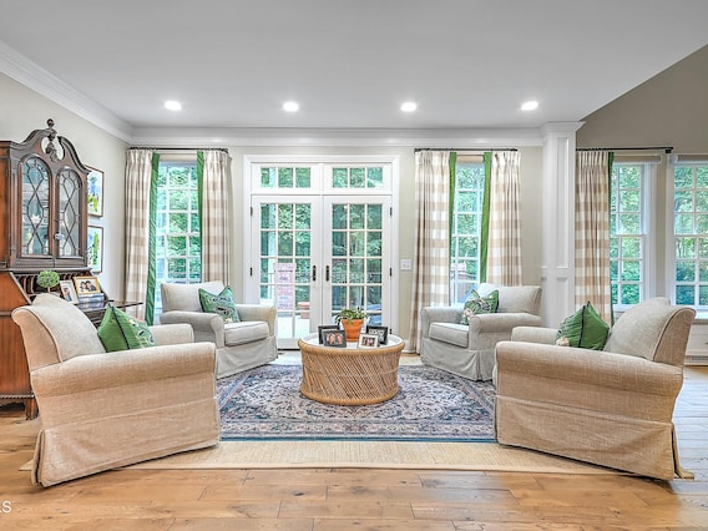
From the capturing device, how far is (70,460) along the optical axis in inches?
84.8

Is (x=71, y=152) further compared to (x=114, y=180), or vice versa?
(x=114, y=180)

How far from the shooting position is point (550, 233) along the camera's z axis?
207 inches

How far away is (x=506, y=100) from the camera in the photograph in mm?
4462

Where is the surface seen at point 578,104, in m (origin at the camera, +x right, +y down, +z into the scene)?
(2.32, -1.67, 4.59)

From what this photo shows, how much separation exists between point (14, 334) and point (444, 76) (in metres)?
3.93

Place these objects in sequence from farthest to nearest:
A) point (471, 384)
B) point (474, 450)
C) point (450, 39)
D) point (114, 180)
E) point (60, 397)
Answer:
1. point (114, 180)
2. point (471, 384)
3. point (450, 39)
4. point (474, 450)
5. point (60, 397)

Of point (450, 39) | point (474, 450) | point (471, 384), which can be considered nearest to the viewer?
point (474, 450)

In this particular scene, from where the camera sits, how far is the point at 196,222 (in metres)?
5.53

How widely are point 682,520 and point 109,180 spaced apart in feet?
18.3

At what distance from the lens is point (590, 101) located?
4.51m

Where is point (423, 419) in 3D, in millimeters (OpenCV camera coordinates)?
(479, 1069, 3063)

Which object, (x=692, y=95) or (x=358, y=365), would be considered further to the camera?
(x=692, y=95)

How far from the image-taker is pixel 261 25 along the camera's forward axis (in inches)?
117

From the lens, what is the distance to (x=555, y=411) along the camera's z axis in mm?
2467

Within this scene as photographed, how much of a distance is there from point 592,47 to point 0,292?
4690mm

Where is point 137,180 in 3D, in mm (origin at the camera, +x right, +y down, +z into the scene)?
(-2608, -1028, 5245)

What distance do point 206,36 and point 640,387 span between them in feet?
11.4

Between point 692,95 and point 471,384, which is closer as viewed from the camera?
point 471,384

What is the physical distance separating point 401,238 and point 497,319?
1778mm

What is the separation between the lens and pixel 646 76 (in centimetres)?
390

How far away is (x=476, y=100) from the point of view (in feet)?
14.6

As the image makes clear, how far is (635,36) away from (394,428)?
3.24 m
